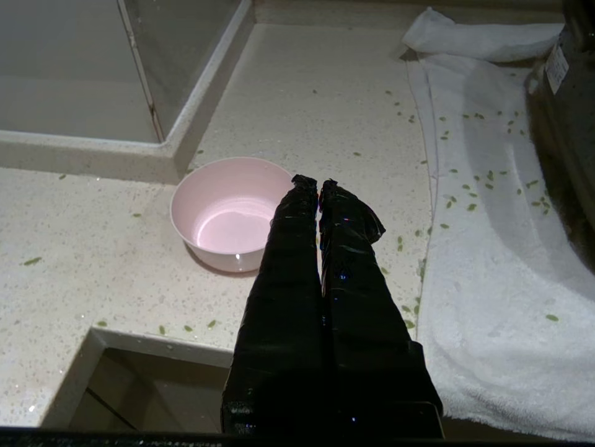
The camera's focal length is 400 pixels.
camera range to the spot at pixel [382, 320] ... 87 millimeters
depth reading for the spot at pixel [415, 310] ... 360 millimeters
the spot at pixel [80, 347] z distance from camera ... 326 millimeters
